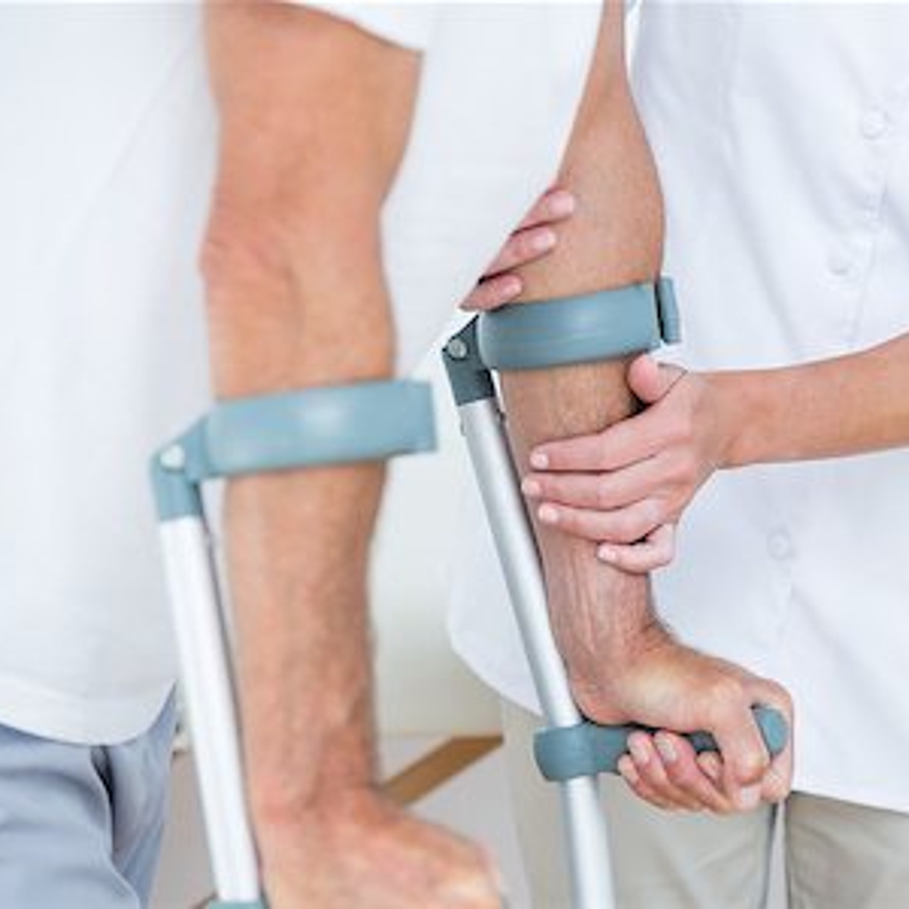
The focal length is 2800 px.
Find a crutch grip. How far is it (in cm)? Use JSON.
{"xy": [616, 743], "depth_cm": 145.4}
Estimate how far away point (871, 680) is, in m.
1.748
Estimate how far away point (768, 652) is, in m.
1.757
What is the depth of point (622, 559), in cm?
152.8
